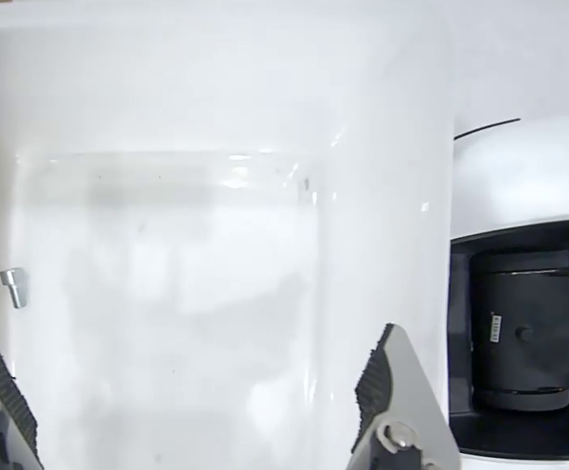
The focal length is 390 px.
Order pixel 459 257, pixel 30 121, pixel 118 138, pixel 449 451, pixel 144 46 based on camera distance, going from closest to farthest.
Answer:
pixel 449 451, pixel 144 46, pixel 30 121, pixel 118 138, pixel 459 257

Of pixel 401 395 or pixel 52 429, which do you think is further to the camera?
pixel 52 429

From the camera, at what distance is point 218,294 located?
213 millimetres

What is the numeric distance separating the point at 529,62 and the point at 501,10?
0.411 ft

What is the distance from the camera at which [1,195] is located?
0.198 m

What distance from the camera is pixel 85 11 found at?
130mm

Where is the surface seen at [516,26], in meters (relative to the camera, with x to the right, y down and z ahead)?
(0.484, -0.436, 0.997)

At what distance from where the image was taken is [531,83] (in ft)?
3.229

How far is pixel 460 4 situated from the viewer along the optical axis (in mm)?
984

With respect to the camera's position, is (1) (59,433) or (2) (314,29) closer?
(2) (314,29)

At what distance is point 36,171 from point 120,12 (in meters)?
0.119

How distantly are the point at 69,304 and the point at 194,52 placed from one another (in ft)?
0.471

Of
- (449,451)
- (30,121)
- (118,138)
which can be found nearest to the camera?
(449,451)

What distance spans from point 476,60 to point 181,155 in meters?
0.928

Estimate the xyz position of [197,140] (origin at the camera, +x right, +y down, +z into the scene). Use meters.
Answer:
(-0.048, -0.053, 0.221)

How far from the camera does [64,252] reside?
202 millimetres

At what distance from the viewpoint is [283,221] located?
0.225 metres

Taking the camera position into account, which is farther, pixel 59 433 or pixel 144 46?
pixel 59 433

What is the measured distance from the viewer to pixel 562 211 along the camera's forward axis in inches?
22.03

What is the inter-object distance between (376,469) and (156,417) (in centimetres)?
15.8

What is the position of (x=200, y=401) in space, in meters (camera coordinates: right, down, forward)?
(-0.044, 0.092, 0.201)

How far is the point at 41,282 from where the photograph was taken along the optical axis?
0.197 m

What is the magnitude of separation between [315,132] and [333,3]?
0.278 feet
